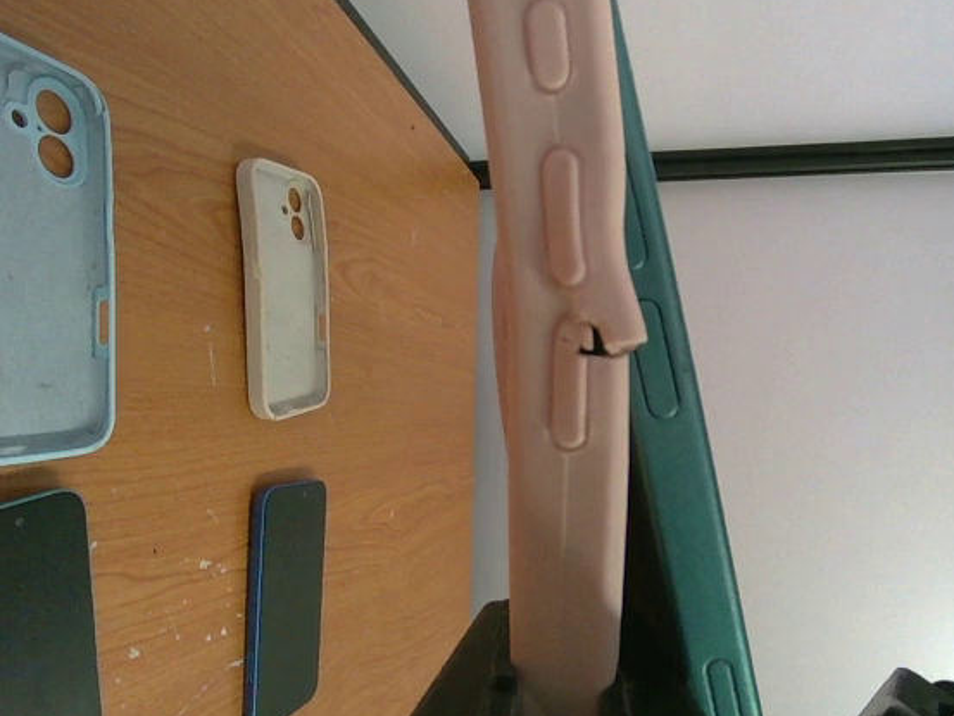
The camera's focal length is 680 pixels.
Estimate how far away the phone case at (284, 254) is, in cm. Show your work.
Physical size ≈ 15.3 cm
Edge pixels: (279, 164), (293, 414)
Size in pixels = √((293 - 279)² + (414 - 164)²) = 250 px
Depth = focal length · physical size / size in pixels = 680 · 15.3 / 250 = 41.6 cm
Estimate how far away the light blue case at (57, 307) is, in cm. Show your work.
Physical size ≈ 15.2 cm
Edge pixels: (57, 62), (57, 458)
Size in pixels = 458 - 62 = 396 px
Depth = focal length · physical size / size in pixels = 680 · 15.2 / 396 = 26.1 cm
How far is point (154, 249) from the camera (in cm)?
31.7
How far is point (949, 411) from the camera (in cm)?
77.6
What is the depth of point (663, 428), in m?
0.069
